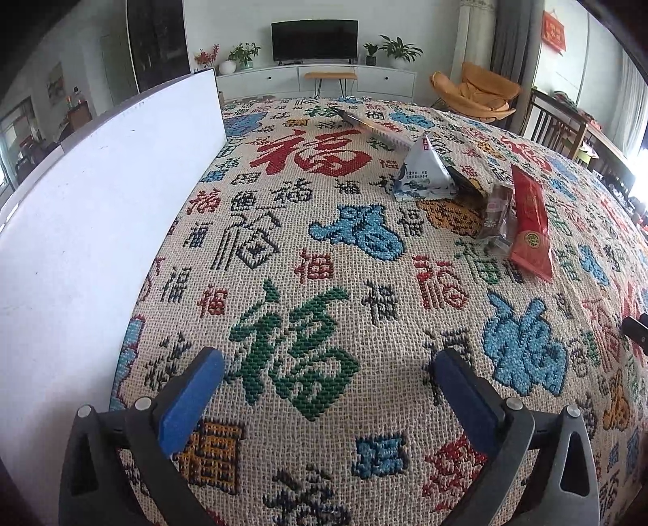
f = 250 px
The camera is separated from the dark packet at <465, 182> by 18.1 cm.
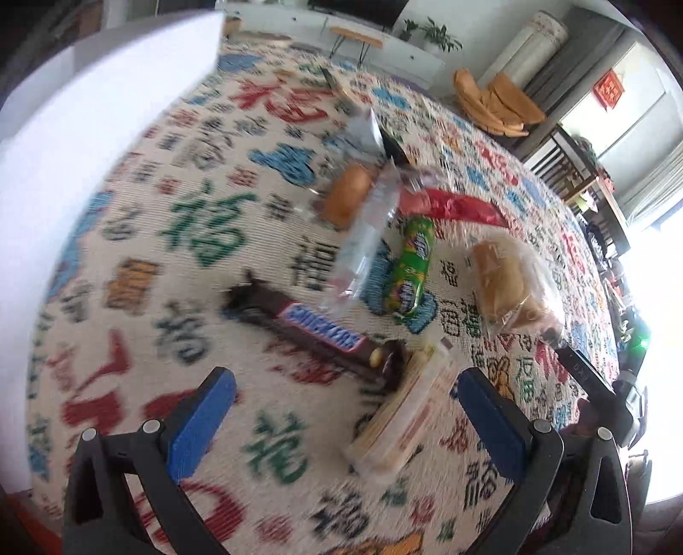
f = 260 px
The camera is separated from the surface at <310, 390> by 13.6 cm.
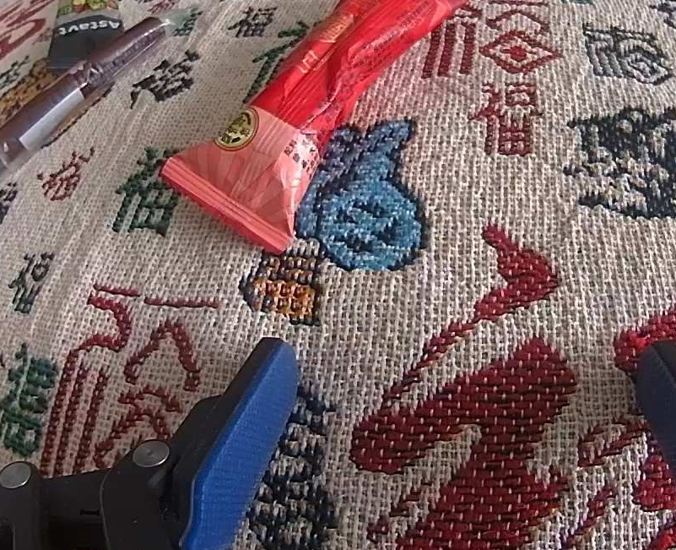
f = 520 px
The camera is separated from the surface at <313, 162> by 14.6 cm.
